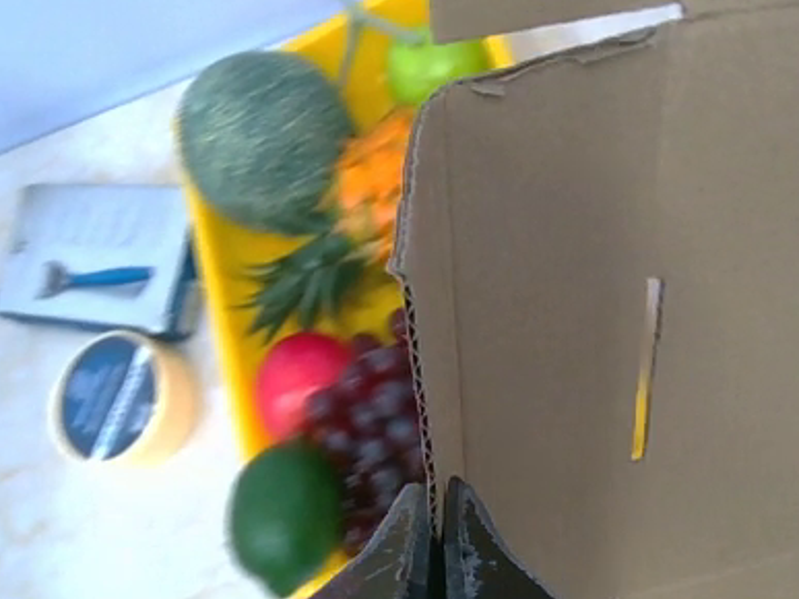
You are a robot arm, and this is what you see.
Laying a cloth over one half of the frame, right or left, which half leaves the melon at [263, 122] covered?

left

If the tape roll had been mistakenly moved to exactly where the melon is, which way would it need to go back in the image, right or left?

left

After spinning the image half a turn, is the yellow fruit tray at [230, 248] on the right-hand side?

yes

